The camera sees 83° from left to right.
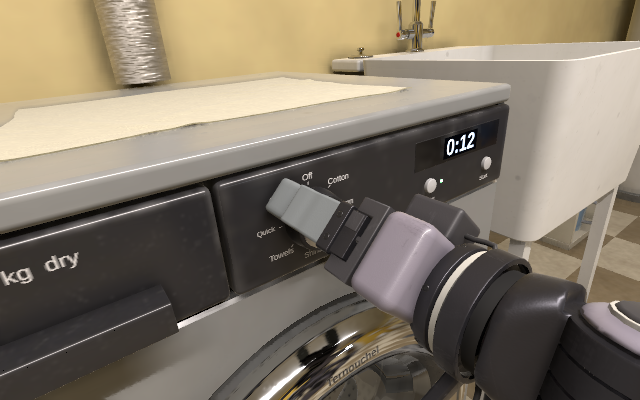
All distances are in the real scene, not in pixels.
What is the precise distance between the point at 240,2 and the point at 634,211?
214.7cm

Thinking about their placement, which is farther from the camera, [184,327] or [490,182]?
[490,182]

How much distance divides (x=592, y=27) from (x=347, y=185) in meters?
2.252

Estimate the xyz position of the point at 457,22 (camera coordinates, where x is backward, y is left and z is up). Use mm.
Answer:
(-1264, -478, 617)

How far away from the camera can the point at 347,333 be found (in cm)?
33.9

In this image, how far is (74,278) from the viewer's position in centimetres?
21.5

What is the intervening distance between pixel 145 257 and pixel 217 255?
0.049 m

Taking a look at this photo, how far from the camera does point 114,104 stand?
482 mm

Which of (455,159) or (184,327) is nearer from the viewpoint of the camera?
(184,327)

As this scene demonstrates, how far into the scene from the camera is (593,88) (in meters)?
0.617

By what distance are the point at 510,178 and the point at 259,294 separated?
22.53 inches

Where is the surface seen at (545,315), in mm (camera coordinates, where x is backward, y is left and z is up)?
(-149, -92, -47)

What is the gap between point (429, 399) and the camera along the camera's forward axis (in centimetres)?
19.0

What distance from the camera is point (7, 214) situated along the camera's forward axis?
0.622 feet

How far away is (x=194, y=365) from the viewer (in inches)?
11.38

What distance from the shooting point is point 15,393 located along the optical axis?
191mm

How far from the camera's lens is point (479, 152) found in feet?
1.427

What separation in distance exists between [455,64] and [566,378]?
671 mm

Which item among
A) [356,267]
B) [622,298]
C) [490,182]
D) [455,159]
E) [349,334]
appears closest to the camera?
[356,267]

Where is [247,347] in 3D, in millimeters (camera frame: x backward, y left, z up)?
(-316, 63, -128)

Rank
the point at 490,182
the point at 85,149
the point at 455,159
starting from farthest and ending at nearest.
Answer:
the point at 490,182 > the point at 455,159 > the point at 85,149

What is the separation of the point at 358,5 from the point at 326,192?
898 millimetres

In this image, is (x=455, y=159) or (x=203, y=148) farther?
(x=455, y=159)
